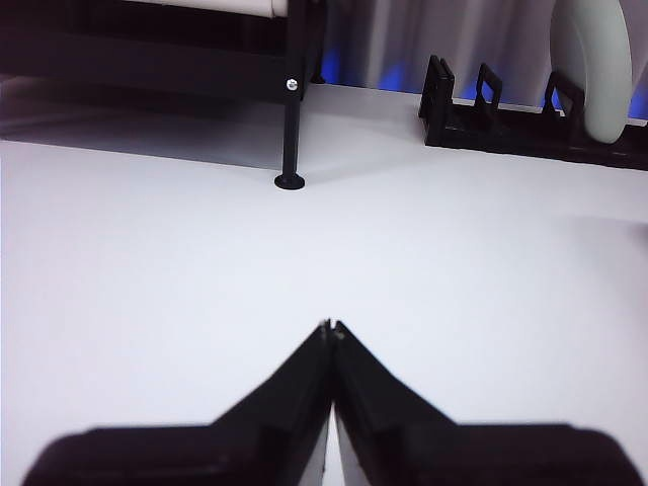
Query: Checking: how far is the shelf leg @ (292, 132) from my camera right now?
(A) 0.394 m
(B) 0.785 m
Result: A
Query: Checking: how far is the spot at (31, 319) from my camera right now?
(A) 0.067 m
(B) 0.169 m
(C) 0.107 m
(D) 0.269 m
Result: D
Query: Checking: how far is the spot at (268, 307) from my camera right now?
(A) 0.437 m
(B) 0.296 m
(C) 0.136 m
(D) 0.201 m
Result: B
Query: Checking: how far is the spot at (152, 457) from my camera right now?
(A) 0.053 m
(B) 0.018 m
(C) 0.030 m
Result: A
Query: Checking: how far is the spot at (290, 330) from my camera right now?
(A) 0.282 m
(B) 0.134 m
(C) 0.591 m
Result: A
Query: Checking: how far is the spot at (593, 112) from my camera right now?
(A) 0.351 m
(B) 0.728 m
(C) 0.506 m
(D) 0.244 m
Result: C
